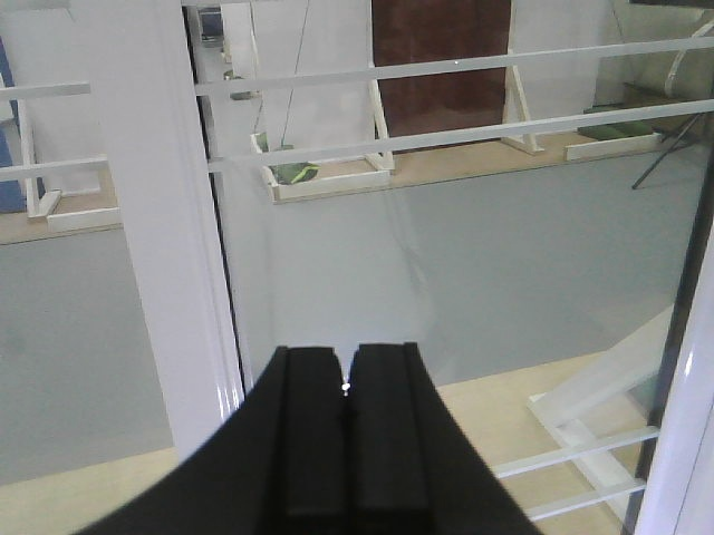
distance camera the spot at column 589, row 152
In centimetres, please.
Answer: About 57.3 centimetres
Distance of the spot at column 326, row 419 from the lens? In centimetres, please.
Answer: About 9.0 centimetres
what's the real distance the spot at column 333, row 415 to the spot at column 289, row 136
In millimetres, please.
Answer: About 422 millimetres
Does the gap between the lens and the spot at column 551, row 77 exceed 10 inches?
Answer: Yes
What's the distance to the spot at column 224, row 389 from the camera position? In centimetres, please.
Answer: About 56.6 centimetres
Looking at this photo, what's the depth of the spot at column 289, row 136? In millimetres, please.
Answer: About 492 millimetres
